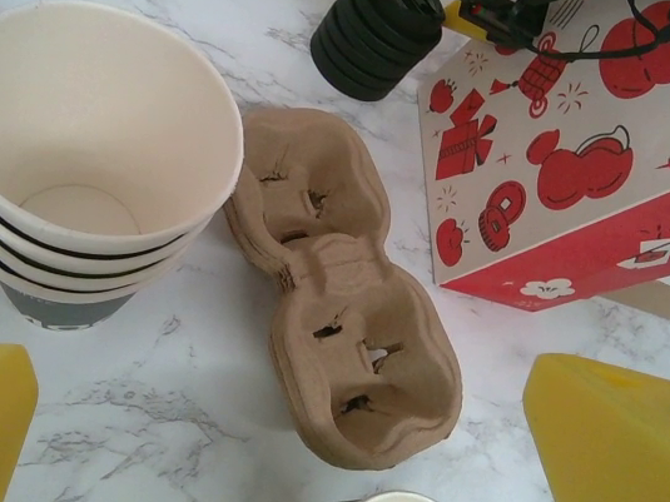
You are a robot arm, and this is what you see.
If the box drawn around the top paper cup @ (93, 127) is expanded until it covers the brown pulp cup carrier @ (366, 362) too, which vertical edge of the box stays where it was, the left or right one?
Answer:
left
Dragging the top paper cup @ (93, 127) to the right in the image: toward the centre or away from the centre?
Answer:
toward the centre
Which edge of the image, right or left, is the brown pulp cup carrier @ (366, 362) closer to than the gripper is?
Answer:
right
